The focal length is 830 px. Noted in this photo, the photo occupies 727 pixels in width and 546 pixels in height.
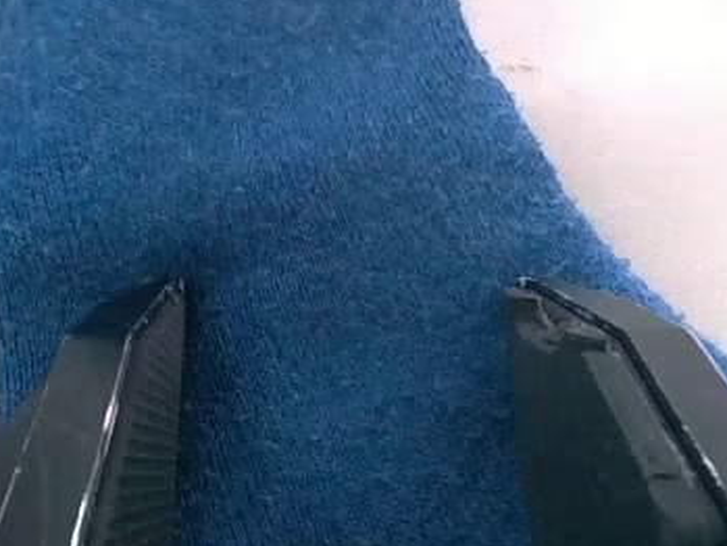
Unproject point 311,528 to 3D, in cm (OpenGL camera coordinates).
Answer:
(-0.6, -2.8, -9.2)

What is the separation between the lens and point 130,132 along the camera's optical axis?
9.3cm

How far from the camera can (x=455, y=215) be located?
10.7 centimetres

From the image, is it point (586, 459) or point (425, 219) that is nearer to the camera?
point (586, 459)

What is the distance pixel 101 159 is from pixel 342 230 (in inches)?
1.21

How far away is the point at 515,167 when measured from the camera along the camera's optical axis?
11.2cm

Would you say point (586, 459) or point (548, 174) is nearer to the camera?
point (586, 459)

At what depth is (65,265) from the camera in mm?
90

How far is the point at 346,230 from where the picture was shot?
103mm

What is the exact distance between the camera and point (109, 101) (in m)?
0.093

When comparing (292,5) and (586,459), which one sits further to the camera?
(292,5)

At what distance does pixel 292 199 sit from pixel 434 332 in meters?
0.024

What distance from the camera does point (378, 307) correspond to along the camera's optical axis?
0.337 feet

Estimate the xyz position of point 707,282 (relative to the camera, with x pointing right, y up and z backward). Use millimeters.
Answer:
(50, -1, -128)

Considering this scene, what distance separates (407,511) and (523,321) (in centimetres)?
2.5

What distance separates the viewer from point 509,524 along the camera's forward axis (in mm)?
97

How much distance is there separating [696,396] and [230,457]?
4.9 centimetres

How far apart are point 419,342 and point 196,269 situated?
2.9 centimetres

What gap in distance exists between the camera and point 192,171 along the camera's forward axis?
0.314 feet

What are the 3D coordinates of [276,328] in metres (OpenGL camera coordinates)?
(-0.011, -0.007, -0.099)

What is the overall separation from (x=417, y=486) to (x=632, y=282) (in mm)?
40
